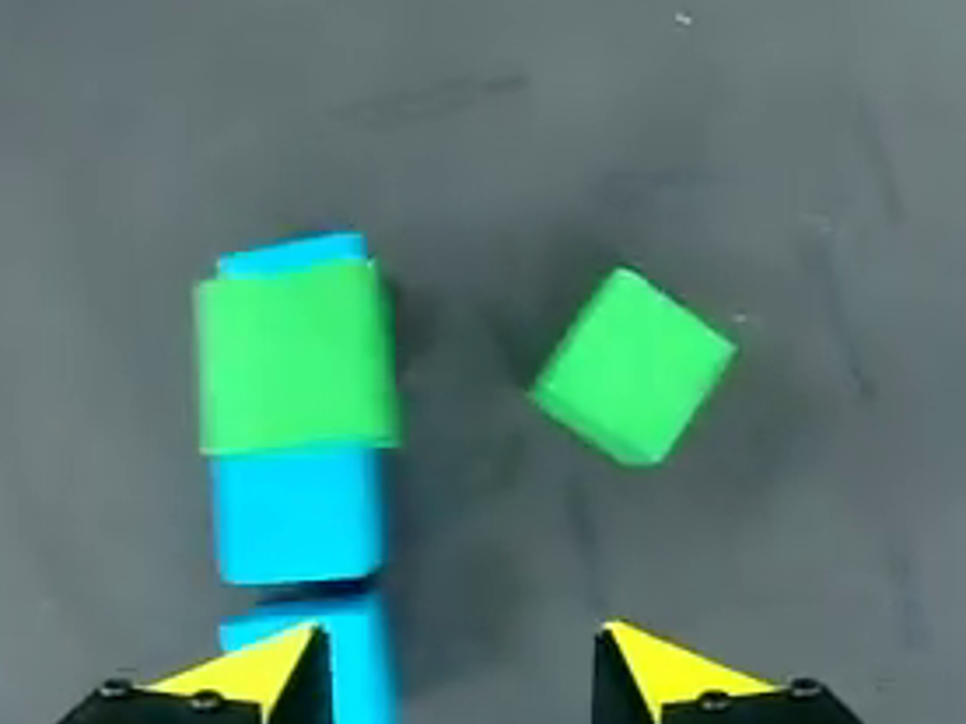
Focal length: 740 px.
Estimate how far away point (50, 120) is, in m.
0.186
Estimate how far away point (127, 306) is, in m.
0.177
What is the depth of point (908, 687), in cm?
16.4
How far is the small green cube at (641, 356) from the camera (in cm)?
15.3
